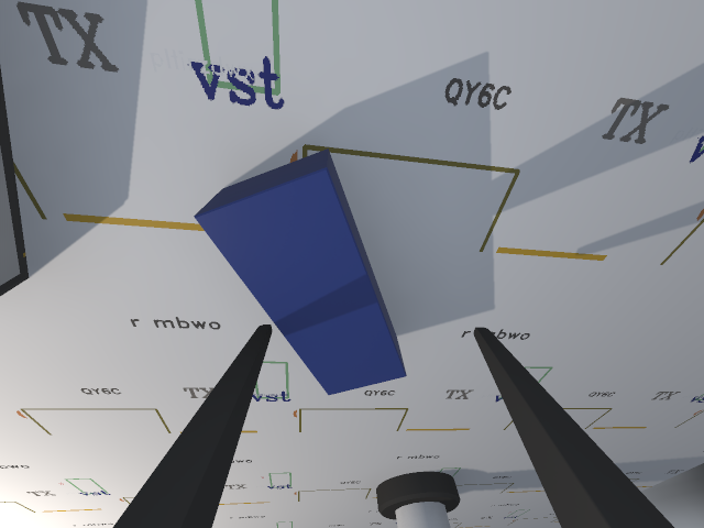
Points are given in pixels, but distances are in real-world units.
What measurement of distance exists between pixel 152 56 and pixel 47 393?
0.207 metres

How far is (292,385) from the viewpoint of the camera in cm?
17.1

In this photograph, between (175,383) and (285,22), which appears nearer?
(285,22)

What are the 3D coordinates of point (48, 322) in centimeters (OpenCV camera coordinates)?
(-14.8, 2.9, 12.8)

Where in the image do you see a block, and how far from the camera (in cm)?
(308, 270), 8.9 cm

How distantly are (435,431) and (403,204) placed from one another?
211 millimetres

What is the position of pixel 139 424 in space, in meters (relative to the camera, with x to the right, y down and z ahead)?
(-0.152, 0.114, 0.187)

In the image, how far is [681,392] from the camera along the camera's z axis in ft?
0.686

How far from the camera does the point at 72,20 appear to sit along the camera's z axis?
0.227 ft

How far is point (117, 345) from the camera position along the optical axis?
5.51 inches

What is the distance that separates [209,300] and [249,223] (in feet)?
0.224

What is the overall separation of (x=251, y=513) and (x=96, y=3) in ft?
1.490

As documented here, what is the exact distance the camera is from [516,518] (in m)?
0.423

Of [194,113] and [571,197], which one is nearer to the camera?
[194,113]

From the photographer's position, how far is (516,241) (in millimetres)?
117

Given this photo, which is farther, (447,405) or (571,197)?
(447,405)

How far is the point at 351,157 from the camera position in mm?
93

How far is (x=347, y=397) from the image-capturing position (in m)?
0.183
